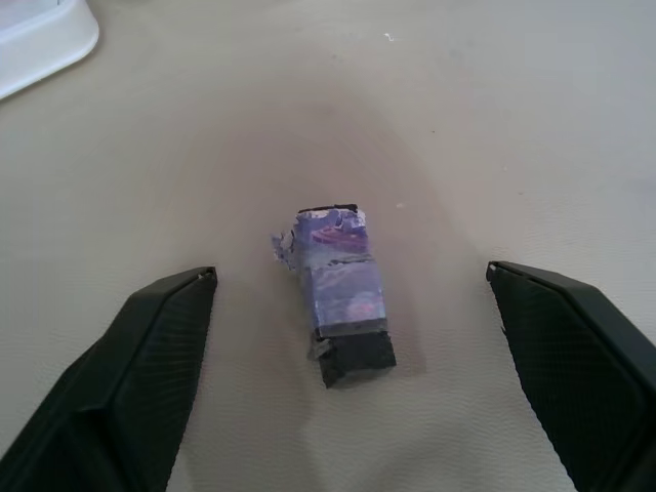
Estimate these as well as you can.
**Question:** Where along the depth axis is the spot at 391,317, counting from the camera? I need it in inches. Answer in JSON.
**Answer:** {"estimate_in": 3.8}

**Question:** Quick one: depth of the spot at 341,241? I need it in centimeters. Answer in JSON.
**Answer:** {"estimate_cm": 9.2}

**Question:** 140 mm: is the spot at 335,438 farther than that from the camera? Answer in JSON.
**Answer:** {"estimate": false}

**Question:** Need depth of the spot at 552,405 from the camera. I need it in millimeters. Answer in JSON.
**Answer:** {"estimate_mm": 73}

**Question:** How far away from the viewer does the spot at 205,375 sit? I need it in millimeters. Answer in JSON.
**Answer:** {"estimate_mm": 91}

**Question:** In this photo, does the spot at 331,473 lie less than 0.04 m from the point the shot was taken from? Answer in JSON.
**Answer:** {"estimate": false}

